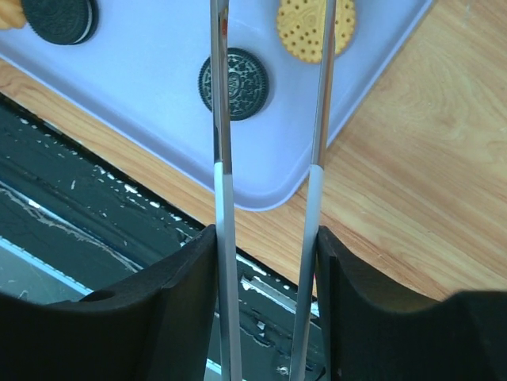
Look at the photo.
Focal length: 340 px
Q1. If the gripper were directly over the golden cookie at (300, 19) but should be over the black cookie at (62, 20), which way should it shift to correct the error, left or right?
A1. left

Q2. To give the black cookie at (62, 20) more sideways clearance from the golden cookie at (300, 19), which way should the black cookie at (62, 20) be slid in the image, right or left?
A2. left

